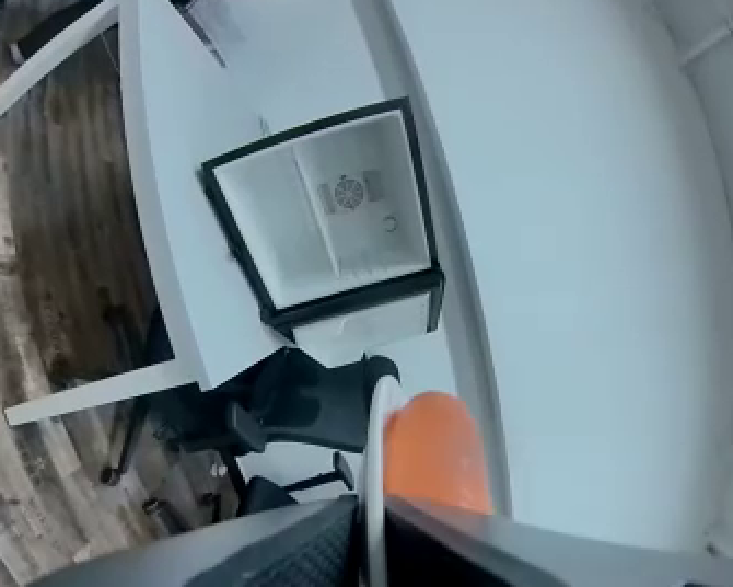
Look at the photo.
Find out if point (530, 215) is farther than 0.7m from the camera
yes
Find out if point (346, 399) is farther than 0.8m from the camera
yes
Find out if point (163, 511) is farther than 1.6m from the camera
no
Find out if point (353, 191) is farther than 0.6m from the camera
yes
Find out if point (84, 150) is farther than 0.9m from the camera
yes
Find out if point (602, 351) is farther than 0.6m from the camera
yes
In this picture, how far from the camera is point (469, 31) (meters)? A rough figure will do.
1.4
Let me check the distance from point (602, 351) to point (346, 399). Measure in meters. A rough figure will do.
1.2
